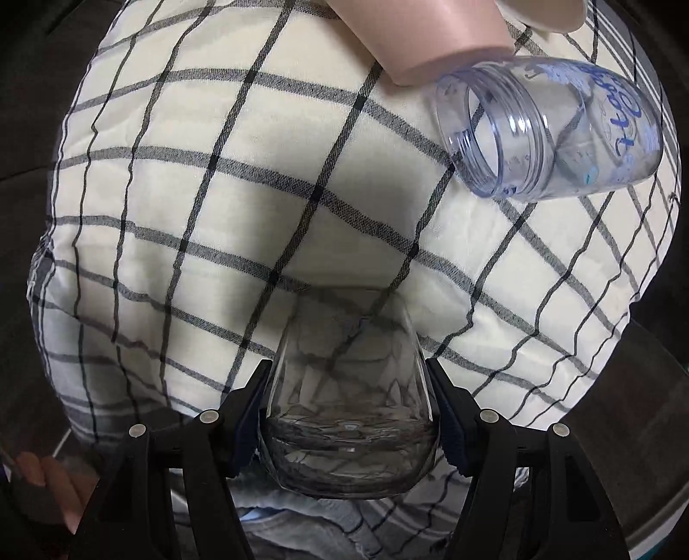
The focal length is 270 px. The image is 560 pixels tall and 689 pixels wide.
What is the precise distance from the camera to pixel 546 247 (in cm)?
13.9

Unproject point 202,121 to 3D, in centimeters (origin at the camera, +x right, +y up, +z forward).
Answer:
(-8.4, 10.1, 11.1)

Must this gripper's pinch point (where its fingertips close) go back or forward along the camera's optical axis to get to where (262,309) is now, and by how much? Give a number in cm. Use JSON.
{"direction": "forward", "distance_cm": 3.2}

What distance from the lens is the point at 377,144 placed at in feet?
0.397

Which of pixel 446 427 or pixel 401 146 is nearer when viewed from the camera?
pixel 446 427

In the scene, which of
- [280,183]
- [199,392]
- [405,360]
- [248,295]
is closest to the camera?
[405,360]

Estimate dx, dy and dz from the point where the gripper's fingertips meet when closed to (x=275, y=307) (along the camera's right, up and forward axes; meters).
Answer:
(-0.046, 0.029, 0.032)

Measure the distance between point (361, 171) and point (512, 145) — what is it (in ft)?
0.255

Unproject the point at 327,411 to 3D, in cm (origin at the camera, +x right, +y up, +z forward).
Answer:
(-0.7, -3.7, 8.1)

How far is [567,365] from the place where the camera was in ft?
0.579

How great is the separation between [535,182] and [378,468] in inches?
4.79

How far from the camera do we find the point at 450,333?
16.6 centimetres

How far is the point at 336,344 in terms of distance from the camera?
10.7cm

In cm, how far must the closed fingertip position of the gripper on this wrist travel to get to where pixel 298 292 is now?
5.6

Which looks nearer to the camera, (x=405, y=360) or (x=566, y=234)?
(x=405, y=360)

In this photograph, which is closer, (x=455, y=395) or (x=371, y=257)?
(x=455, y=395)

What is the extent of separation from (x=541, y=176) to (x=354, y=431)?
4.61 inches

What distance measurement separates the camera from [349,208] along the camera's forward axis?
0.447ft

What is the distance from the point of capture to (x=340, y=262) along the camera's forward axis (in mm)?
148

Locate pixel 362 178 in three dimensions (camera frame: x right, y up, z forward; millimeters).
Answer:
(8, 61, 129)

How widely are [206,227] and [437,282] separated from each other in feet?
0.469

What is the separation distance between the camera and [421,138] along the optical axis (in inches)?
4.66

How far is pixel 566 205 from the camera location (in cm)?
12.5

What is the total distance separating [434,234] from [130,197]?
203mm

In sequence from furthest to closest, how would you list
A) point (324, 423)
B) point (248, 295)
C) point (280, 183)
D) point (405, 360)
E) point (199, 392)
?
point (199, 392) > point (248, 295) > point (280, 183) > point (405, 360) > point (324, 423)

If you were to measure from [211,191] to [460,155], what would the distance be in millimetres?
141

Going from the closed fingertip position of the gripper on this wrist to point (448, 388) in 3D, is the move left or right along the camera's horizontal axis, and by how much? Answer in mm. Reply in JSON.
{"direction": "right", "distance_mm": 35}
